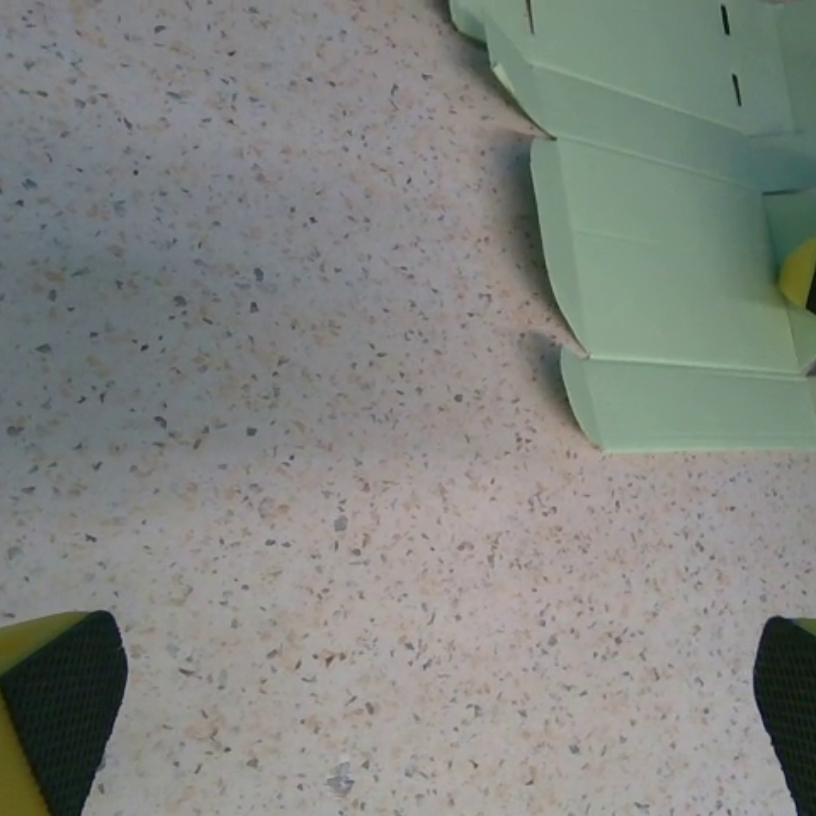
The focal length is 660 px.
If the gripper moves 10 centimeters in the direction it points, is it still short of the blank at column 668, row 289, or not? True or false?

True.

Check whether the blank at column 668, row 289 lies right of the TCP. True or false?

True.

